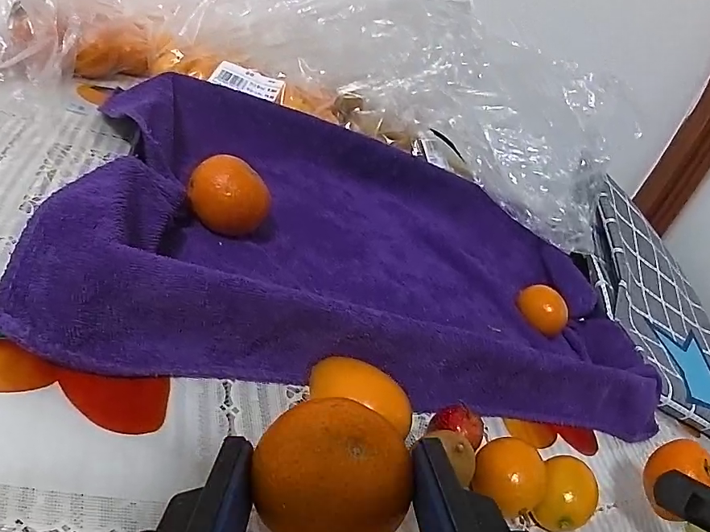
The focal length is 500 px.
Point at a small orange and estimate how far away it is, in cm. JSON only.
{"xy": [229, 200], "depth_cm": 21.7}
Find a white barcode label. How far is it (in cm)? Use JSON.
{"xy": [248, 76], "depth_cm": 36.5}
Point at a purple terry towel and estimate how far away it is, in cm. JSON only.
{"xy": [381, 257], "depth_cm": 29.1}
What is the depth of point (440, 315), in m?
0.276
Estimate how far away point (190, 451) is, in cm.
15.2
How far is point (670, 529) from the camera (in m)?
0.237
